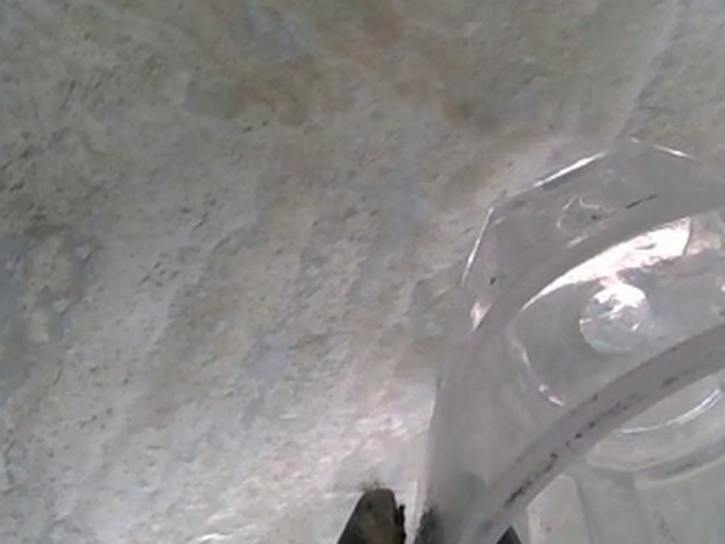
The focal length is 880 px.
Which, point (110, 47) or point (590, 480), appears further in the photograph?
point (590, 480)

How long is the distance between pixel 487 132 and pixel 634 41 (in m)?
0.035

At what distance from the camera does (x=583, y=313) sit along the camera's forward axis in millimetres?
170

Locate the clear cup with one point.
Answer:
(719, 435)

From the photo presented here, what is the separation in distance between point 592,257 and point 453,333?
32 millimetres

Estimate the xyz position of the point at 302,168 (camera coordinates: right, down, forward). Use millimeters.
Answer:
(-11, -20, 167)

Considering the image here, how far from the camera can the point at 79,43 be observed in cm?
15.8

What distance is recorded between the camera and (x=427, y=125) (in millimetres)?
168

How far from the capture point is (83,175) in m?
0.163

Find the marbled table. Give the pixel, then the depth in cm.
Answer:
[41,257], 16.6 cm

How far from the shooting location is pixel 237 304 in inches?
6.76

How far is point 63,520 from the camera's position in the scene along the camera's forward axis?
177mm

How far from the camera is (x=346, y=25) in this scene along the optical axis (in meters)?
0.162

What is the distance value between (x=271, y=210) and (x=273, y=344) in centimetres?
2.7

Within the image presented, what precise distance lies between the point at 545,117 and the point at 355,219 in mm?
43

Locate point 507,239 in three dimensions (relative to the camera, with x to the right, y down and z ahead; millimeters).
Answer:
(29, -7, 174)

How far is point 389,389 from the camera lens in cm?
17.9
